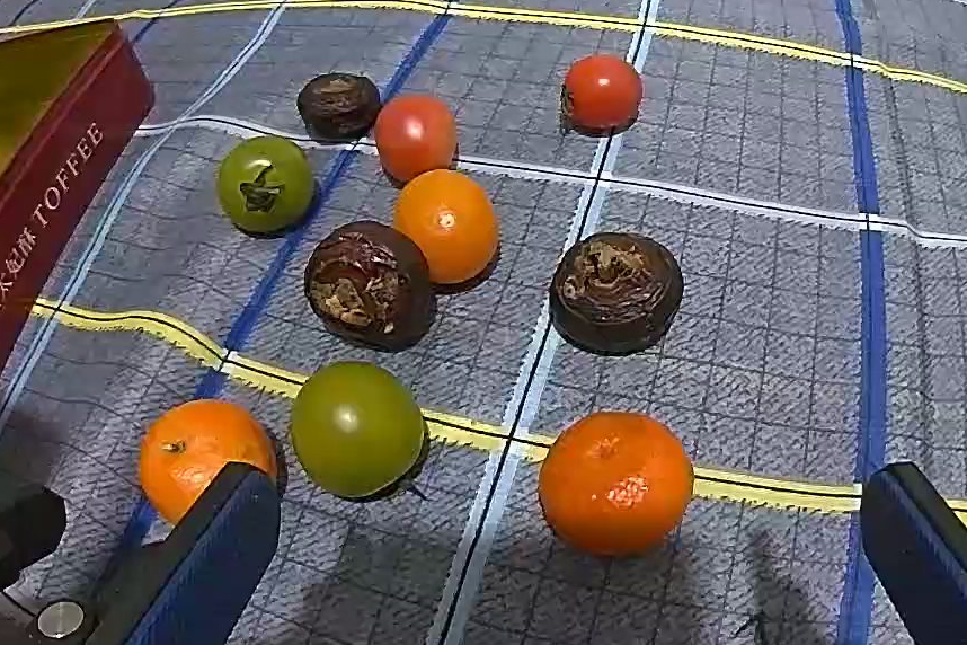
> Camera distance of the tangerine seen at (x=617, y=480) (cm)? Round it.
16 centimetres
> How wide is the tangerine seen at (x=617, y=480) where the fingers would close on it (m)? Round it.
0.04 metres
